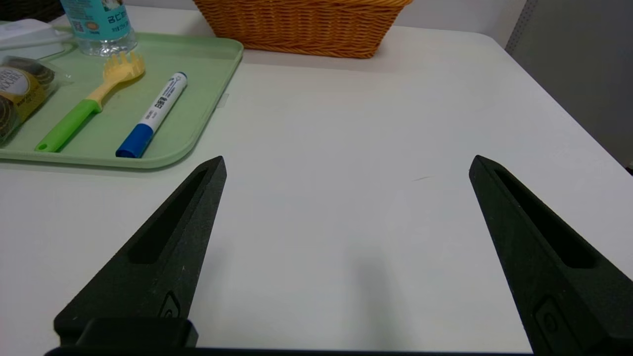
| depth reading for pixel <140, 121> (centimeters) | 27 |
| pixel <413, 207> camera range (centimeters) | 24 |
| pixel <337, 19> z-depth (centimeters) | 40 |
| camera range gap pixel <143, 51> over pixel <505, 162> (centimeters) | 11 |
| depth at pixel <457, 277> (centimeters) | 20 |
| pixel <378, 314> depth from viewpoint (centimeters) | 18 |
